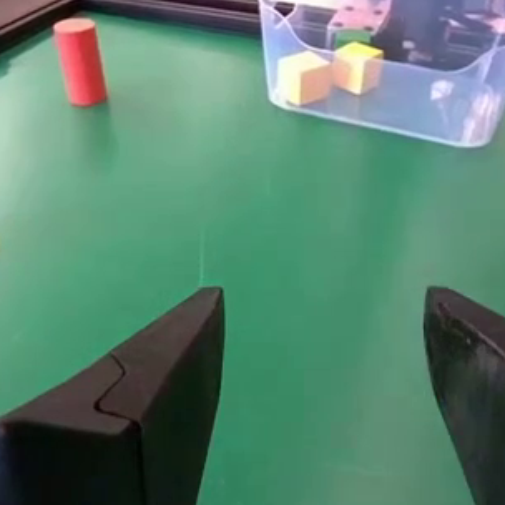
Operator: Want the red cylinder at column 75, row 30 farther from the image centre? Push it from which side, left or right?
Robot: right
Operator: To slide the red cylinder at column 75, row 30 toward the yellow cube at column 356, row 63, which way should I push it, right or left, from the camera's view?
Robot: right
